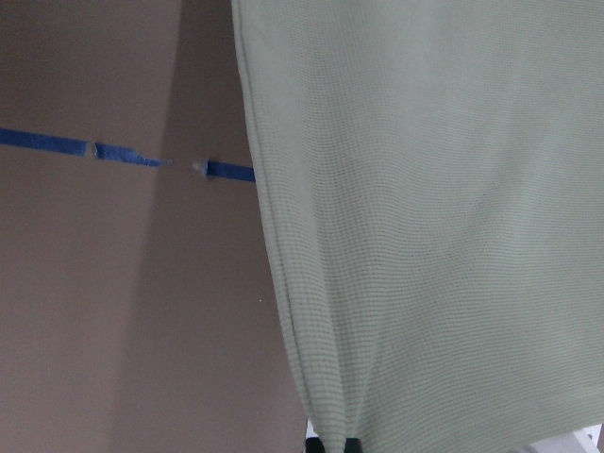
Operator: Depth to the point at (44, 323), please. Report lengths in centimetres.
Robot: 28.9
Operator: Looking at this photo, what's the depth of the point at (11, 136)? Report lengths in centimetres.
Robot: 27.6
Operator: How far is the point at (125, 122) away from the point at (64, 156)? Report lengths in centimetres.
Robot: 4.4
